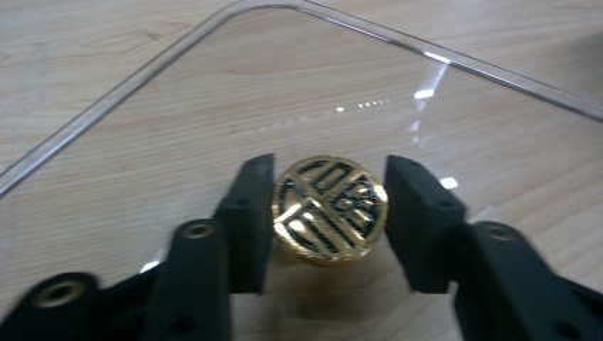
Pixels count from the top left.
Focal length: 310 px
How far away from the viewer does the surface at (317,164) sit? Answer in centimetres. 8.8 centimetres
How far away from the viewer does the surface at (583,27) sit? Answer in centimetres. 18.3 centimetres
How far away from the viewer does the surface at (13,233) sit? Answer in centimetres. 11.9 centimetres
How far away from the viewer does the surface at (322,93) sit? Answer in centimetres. 15.6 centimetres
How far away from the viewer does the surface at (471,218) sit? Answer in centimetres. 12.0 centimetres
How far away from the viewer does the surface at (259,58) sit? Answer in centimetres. 17.0 centimetres
